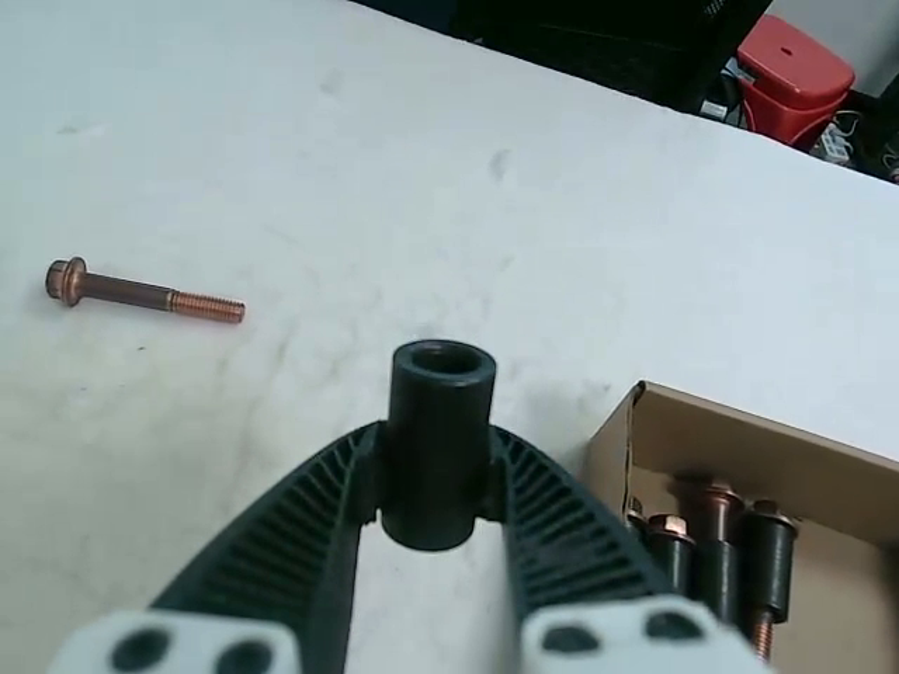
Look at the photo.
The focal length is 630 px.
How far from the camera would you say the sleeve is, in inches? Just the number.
4.8
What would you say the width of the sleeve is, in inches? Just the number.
0.8
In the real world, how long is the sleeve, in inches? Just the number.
1.7
